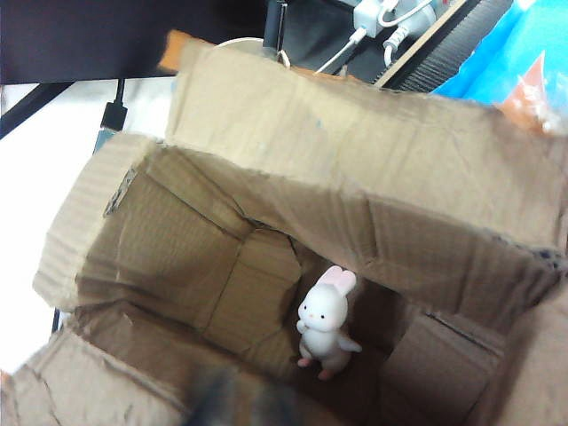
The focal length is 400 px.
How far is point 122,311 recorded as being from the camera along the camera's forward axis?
219 mm

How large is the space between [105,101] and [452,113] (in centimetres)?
39.4

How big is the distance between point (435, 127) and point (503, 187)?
37 millimetres

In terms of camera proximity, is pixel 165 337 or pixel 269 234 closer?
pixel 165 337

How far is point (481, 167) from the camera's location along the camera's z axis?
15.6 cm

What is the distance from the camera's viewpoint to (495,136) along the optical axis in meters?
0.16

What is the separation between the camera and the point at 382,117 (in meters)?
0.17

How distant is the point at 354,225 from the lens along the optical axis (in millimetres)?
190

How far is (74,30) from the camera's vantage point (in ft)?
1.14

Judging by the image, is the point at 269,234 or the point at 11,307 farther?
the point at 11,307

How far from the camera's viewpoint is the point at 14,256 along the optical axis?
37.5cm

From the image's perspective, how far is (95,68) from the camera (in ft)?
1.29

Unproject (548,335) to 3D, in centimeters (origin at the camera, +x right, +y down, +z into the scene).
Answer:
(8.7, 4.2, 13.6)

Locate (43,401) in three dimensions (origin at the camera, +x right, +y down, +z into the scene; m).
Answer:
(-0.108, 0.083, 0.177)

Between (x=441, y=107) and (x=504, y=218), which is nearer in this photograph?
(x=504, y=218)

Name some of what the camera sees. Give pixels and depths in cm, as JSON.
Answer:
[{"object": "doll", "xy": [326, 324], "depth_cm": 24.1}, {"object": "paper box", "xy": [223, 257], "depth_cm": 29.2}]

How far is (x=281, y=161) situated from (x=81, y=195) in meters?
0.12

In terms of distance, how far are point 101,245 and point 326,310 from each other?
0.424 ft
